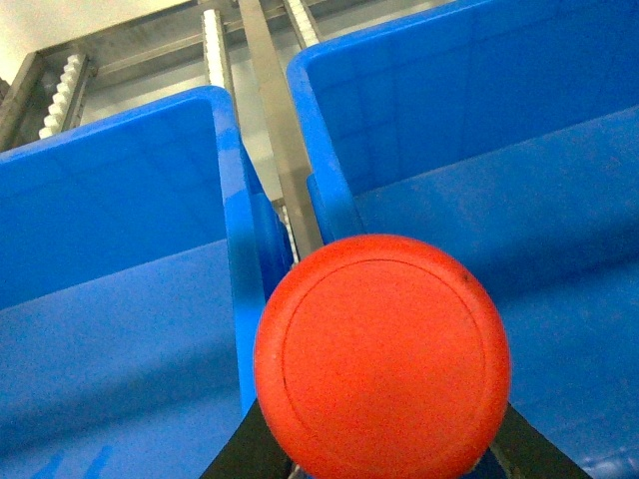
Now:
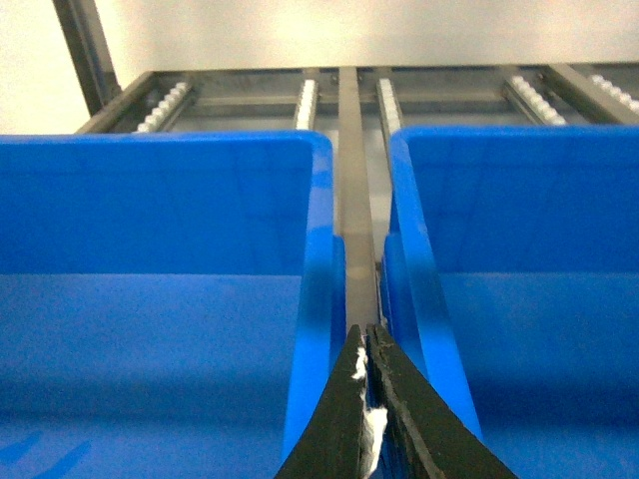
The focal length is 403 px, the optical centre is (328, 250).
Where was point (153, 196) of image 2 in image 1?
[74, 202]
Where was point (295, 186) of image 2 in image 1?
[210, 148]
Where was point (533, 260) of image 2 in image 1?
[472, 145]
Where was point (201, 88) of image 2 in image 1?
[96, 55]
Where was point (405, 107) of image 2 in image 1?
[318, 10]
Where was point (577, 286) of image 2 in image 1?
[520, 157]
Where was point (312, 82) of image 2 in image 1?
[211, 12]
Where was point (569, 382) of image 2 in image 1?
[526, 253]
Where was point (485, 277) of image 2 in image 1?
[431, 176]
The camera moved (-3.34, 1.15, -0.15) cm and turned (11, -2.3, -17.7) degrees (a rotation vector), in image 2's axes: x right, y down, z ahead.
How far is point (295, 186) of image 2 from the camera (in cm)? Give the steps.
In image 1: (210, 148)
Lens distortion: small
Without the rotation = (210, 148) rotated by (-11, 2.3, 17.7) degrees = (254, 200)
Disparity in x = 254 - 295 = -41 px
Pixels from centre = 254 - 328 = -74 px
Depth = (focal length × move right - pixels from centre × move ahead) / disparity = (403 × (-3.34) - (-74) × (-0.15)) / (-41) = (-1346.02 - 11.1) / (-41) = -1357.12 / (-41) = 33.1 cm
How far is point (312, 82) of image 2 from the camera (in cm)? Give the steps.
In image 1: (211, 12)
Lens distortion: small
Without the rotation = (211, 12) rotated by (-11, 2.3, 17.7) degrees = (297, 88)
Disparity in x = 297 - 312 = -15 px
Pixels from centre = 297 - 328 = -31 px
Depth = (focal length × move right - pixels from centre × move ahead) / disparity = (403 × (-3.34) - (-31) × (-0.15)) / (-15) = (-1346.02 - 4.65) / (-15) = -1350.67 / (-15) = 90.0 cm
